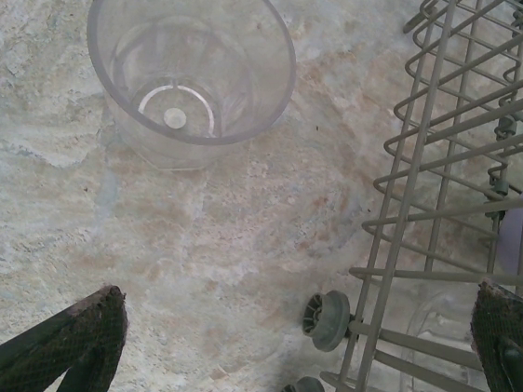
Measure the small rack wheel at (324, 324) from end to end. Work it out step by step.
True span ≈ 3.4 cm
Edges: (319, 348), (333, 291)
Span in the image = sqrt((333 - 319)^2 + (348 - 291)^2) = 59 px
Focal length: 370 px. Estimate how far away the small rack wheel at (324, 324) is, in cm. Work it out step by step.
Distance = focal length * true span / span in the image = 370 * 3.4 / 59 = 21.3 cm
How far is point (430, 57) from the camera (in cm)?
33.6
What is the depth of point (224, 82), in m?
0.24
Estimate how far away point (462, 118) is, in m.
0.33
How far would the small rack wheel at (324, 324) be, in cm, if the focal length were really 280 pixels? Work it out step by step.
Distance = focal length * true span / span in the image = 280 * 3.4 / 59 = 16.1 cm
